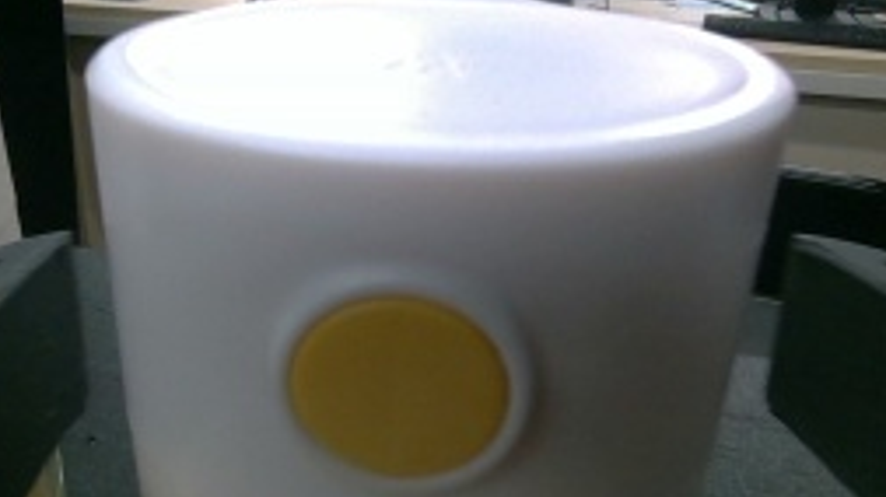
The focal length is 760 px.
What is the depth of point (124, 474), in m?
0.198
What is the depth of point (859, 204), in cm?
67.0
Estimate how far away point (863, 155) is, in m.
1.296
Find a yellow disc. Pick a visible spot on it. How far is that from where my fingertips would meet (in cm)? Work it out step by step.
Where the fingertips would meet: pixel (415, 258), depth ≈ 11.2 cm
Yellow disc: pixel (400, 390), depth ≈ 4.3 cm
Ahead = object depth - fingertip depth = 4.3 - 11.2 = -6.9 cm
Right of the fingertips ≈ -0.6 cm
Down from the fingertips ≈ 0.3 cm
Distance = √(ahead² + right² + down²) = √((-6.9)² + (-0.6)² + 0.3²) = 6.9 cm
